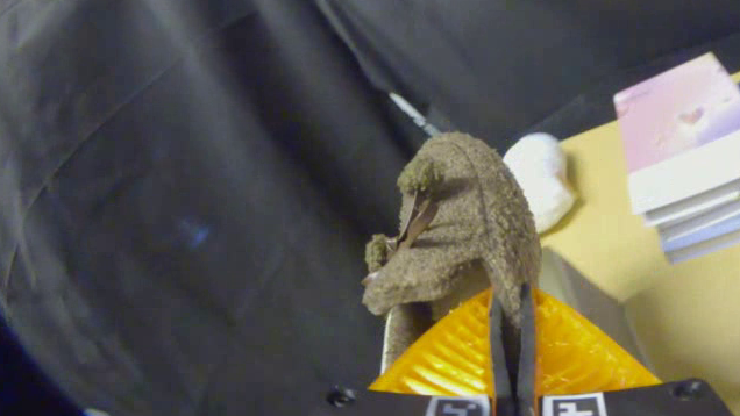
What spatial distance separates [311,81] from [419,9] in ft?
0.86

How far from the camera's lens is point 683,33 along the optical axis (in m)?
0.42

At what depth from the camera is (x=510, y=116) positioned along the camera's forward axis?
736 millimetres

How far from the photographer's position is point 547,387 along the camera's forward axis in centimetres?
7.8

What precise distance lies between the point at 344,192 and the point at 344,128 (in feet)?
0.47

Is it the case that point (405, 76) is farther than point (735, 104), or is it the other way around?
point (405, 76)

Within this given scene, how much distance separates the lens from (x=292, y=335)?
64.0cm

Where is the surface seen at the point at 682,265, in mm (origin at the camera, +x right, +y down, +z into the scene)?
(312, 87, 298)

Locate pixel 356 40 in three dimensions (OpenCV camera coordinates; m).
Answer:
(-0.051, -0.396, 0.743)

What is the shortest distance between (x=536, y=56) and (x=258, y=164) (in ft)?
1.83

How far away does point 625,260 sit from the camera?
36.6cm

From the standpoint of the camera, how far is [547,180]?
0.45 meters

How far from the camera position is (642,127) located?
344mm

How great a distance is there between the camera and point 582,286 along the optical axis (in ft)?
0.84

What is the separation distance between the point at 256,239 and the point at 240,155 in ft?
0.53

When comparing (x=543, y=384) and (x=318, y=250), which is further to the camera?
(x=318, y=250)

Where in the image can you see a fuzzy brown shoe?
[459,224]

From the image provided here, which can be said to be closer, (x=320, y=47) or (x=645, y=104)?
(x=645, y=104)
